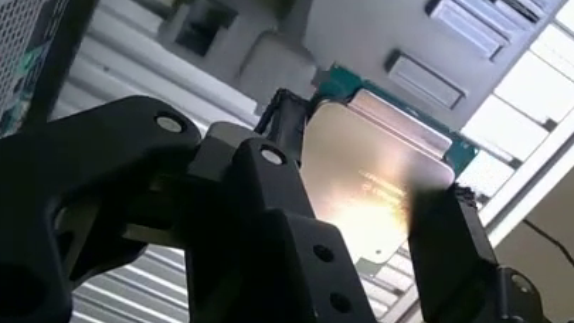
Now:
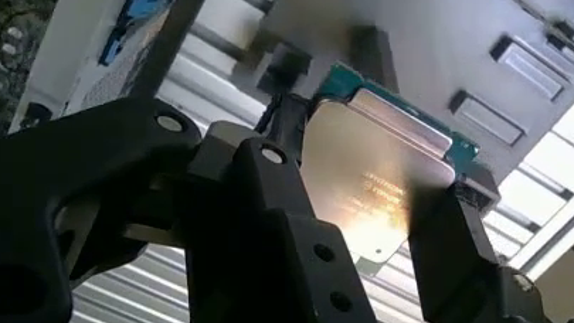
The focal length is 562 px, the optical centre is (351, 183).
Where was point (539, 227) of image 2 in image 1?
[488, 198]
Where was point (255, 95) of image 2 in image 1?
[182, 55]
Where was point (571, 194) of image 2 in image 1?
[519, 163]
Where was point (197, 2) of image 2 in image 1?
out of view
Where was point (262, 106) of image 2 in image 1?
[191, 67]
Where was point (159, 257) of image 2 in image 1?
hidden
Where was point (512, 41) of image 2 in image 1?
out of view
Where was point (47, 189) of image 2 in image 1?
on the gripper
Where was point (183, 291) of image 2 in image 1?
hidden
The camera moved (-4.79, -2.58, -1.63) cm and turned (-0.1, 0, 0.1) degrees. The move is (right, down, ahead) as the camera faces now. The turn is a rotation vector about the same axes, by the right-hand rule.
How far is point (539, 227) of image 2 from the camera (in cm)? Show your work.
Match in image 1: (488, 198)
Lens distortion: small
With the camera's turn undone = (488, 198) rotated by (0.1, 0, -0.1) degrees = (488, 197)
Parallax in x = 488 - 539 = -51 px
Pixels from centre = 488 - 351 = 137 px
Depth = (focal length · move right - pixels from centre · move ahead) / parallax = (562 · (-4.79) - 137 · (-1.63)) / (-51) = (-2691.98 - (-223.31)) / (-51) = -2468.67 / (-51) = 48.4 cm
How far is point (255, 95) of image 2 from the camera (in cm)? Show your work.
Match in image 1: (182, 55)
Lens distortion: small
With the camera's turn undone = (182, 55) rotated by (0.1, 0, -0.1) degrees = (182, 54)
Parallax in x = 182 - 255 = -73 px
Pixels from centre = 182 - 351 = -169 px
Depth = (focal length · move right - pixels from centre · move ahead) / parallax = (562 · (-4.79) - (-169) · (-1.63)) / (-73) = (-2691.98 - 275.47) / (-73) = -2967.45 / (-73) = 40.6 cm
